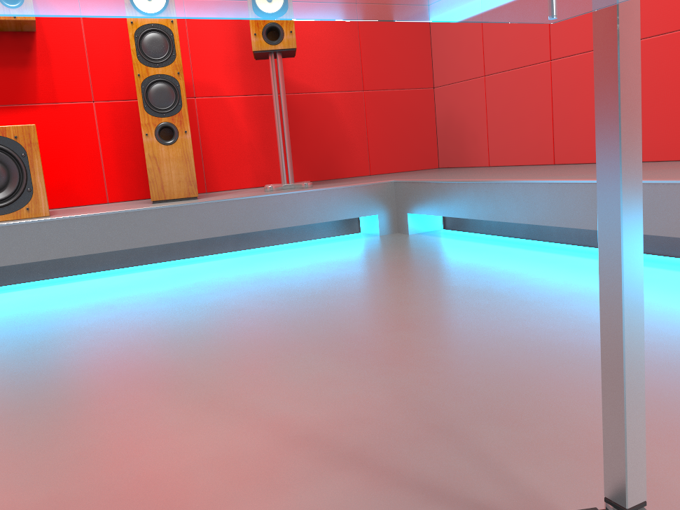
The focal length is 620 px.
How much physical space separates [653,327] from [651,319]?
0.06m

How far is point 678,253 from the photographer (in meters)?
1.86

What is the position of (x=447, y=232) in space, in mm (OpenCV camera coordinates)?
(490, -100, 2815)

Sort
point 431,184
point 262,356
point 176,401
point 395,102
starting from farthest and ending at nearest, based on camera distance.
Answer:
point 395,102 > point 431,184 > point 262,356 > point 176,401

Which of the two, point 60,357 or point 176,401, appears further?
point 60,357

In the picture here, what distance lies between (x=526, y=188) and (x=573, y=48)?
3.65 feet

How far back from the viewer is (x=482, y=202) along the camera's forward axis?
2.35 metres

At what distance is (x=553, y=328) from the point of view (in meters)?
1.29

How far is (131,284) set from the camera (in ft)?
7.29

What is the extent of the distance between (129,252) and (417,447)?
6.81ft

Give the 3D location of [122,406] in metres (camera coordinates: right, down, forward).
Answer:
(-0.37, 0.26, 1.07)

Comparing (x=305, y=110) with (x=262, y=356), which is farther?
(x=305, y=110)

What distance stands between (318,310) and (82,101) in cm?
206

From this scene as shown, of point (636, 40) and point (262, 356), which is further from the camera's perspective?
point (262, 356)

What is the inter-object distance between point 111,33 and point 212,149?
74 centimetres

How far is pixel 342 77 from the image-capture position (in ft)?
11.8

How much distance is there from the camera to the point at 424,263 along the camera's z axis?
83.6 inches

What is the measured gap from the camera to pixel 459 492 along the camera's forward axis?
713mm

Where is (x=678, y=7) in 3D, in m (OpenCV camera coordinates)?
(1.30, -0.95, 2.37)

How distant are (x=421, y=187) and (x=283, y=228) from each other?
67cm

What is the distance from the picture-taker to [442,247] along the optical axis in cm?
242

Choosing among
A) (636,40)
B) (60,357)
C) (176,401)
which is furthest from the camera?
(60,357)

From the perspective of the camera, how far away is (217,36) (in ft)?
10.7
